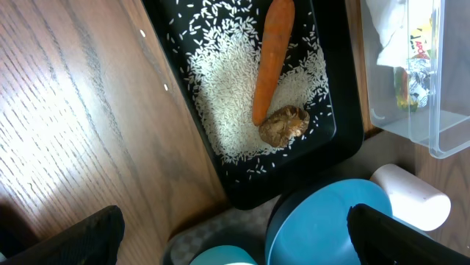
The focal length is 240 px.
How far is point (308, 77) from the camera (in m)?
0.292
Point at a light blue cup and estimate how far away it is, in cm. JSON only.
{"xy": [221, 254], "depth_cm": 30.0}
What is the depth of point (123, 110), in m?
0.242
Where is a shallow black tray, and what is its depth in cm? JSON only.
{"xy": [317, 152], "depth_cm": 32.7}
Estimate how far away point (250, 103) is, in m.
0.279
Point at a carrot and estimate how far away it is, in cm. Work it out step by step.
Position in the image: (281, 12)
Edges: (260, 60), (282, 64)
Size in pixels = √((282 - 260)² + (64 - 60)²) = 22 px
Physical size ≈ 2.3 cm
Distance from the camera = focal length × physical size / size in pixels = 240 × 2.3 / 22 = 25.1 cm
